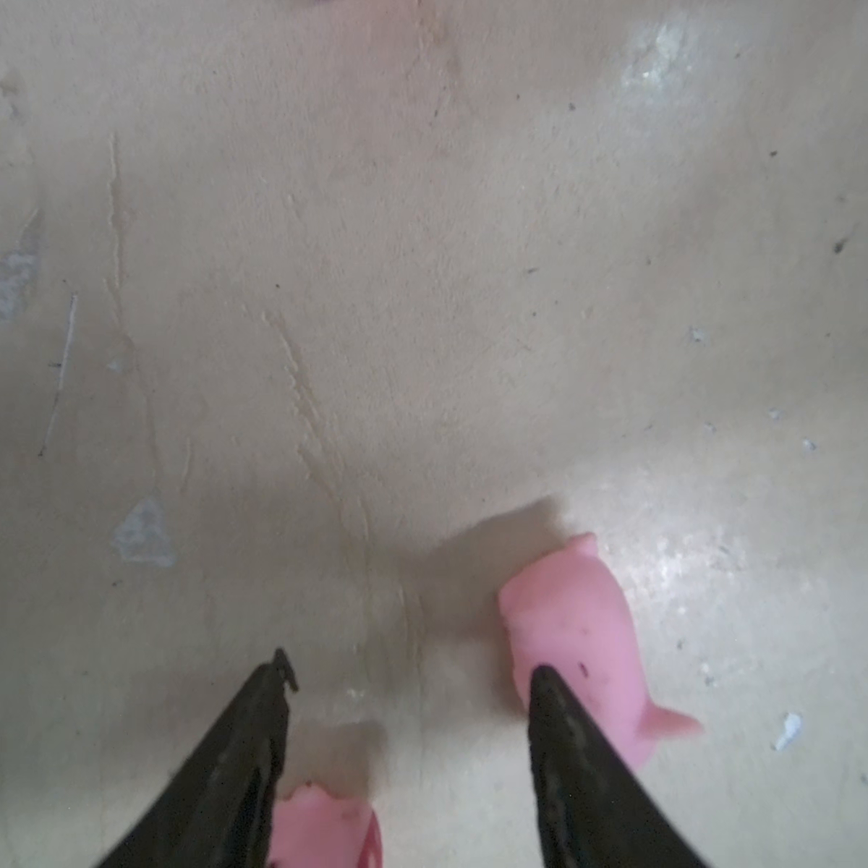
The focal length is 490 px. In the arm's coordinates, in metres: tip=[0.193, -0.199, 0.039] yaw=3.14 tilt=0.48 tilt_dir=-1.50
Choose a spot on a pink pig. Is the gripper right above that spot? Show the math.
Pink pig: pixel (563, 604)
Going straight down, the gripper lands at: (408, 634)
Gap right in the image ≈ 0.032 m
Gap up in the image ≈ 0.015 m
Image right, in the arm's axes = (cos(yaw), sin(yaw)) = (cos(3.14), sin(3.14)) = (-1.000, 0.002)
Image up, in the arm's axes = (-sin(yaw), cos(yaw)) = (-0.002, -1.000)
Move = gap right × image right + gap up × image up = 0.032 × (-1.000, 0.002) + 0.015 × (-0.002, -1.000) = (-0.032, -0.015) m
New position = tip + move = (0.193, -0.199) + (-0.032, -0.015) = (0.161, -0.214) m
Length of the move = √((-0.032)² + (-0.015)²) = 0.035 m
Lined up (within 0.02 m)? 0.035 ≥ 0.02, so no
